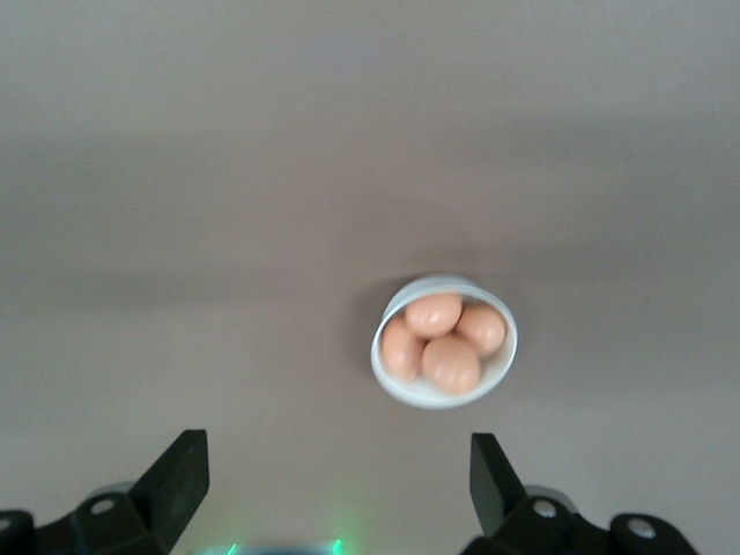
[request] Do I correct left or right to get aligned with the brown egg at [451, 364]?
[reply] Pretty sure it's right.
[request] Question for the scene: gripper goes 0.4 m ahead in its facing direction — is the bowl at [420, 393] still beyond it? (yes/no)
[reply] No.
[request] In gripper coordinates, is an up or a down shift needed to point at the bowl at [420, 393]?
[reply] You'd move down.
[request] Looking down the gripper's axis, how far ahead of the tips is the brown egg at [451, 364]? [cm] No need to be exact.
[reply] That'd be 18 cm.
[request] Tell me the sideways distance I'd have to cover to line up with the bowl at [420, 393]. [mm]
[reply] 54 mm to the right.
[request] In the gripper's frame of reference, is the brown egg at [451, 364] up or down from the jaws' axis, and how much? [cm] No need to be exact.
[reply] It's 3 cm down.
